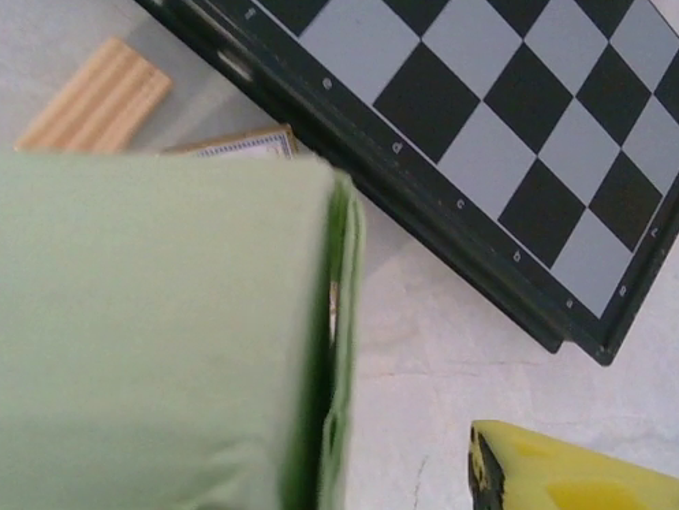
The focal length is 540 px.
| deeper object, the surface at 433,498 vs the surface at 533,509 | the surface at 433,498 |
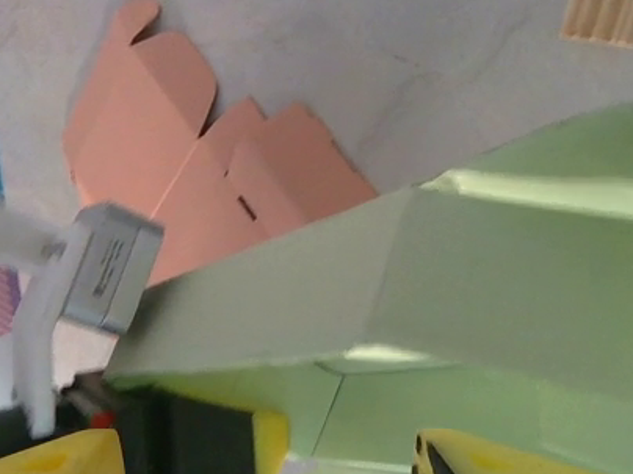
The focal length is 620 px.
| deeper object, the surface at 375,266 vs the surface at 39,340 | the surface at 39,340 |
